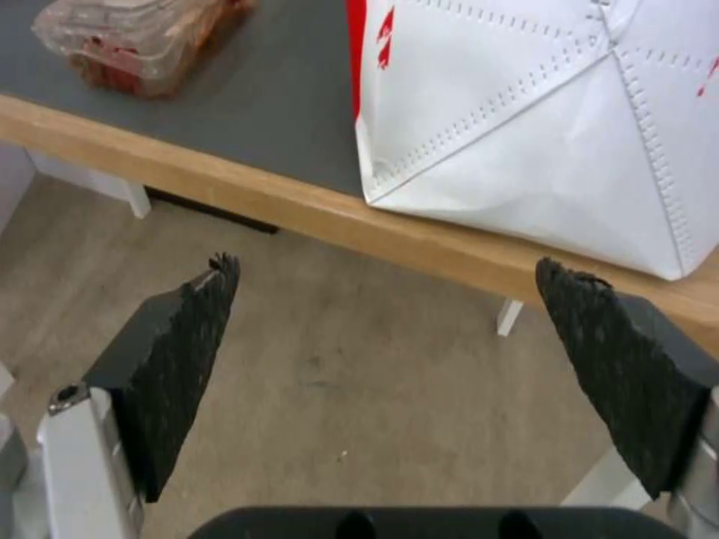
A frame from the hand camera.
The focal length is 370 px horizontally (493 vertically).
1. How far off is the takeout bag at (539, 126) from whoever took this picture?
It's about 0.185m away.
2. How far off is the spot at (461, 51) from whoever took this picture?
It's about 0.180m away.
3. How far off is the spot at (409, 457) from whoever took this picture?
It's about 1.030m away.
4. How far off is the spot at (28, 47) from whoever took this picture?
It's about 0.313m away.
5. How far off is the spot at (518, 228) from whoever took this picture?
It's about 0.219m away.
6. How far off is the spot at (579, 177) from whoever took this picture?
It's about 0.193m away.
